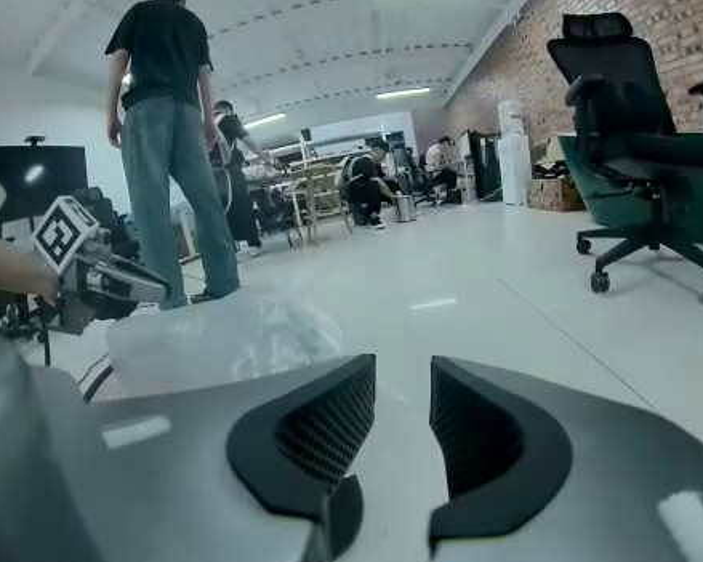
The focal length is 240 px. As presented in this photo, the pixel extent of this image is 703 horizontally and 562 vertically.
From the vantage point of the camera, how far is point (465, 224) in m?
1.815

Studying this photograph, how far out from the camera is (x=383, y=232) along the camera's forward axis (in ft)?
7.235

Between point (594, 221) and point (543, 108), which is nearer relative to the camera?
point (594, 221)

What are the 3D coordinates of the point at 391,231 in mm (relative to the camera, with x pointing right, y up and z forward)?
(371, 468, 2224)

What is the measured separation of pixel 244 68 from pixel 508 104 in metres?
4.048

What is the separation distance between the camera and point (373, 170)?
2664 millimetres

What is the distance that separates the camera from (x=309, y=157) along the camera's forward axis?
5267mm

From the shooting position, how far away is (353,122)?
4.909 meters

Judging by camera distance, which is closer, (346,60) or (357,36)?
(357,36)

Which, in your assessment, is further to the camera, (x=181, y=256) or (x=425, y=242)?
(x=181, y=256)

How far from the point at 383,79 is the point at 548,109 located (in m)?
3.678

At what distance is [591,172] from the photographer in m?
0.492

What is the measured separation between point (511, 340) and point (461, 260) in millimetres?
647

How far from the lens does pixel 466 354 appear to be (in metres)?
0.493

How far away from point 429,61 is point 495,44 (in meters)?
1.654

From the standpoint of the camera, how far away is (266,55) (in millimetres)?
2786

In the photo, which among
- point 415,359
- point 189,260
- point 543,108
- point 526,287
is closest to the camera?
point 415,359

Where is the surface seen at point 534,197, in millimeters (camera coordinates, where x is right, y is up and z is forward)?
(1788, 798, 1859)

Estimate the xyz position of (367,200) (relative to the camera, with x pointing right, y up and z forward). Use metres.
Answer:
(0.167, 0.925, 2.701)

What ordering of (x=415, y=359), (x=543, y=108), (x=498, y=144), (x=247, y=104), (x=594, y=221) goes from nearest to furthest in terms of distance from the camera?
(x=415, y=359), (x=594, y=221), (x=543, y=108), (x=498, y=144), (x=247, y=104)

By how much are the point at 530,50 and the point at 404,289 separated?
3.074 meters

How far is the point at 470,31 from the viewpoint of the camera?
2243 mm

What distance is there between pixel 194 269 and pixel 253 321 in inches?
75.36
